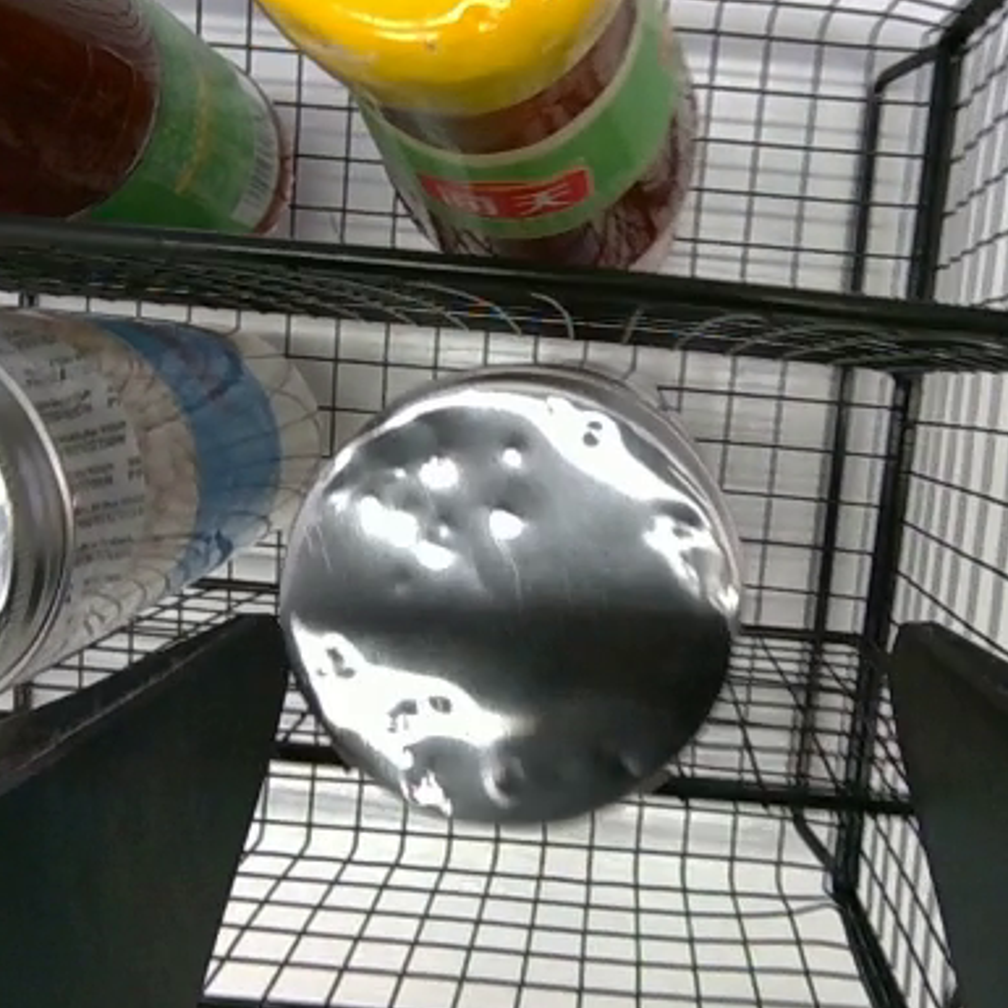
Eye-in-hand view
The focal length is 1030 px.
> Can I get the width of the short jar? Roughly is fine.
6 centimetres
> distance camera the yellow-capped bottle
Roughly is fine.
8 centimetres
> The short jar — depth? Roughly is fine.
12 centimetres
